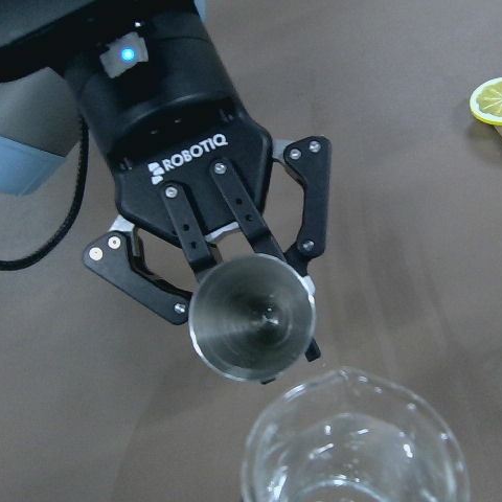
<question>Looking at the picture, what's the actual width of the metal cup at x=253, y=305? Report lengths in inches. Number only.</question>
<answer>1.8</answer>
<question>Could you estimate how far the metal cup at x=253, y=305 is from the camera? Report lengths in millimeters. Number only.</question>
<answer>209</answer>
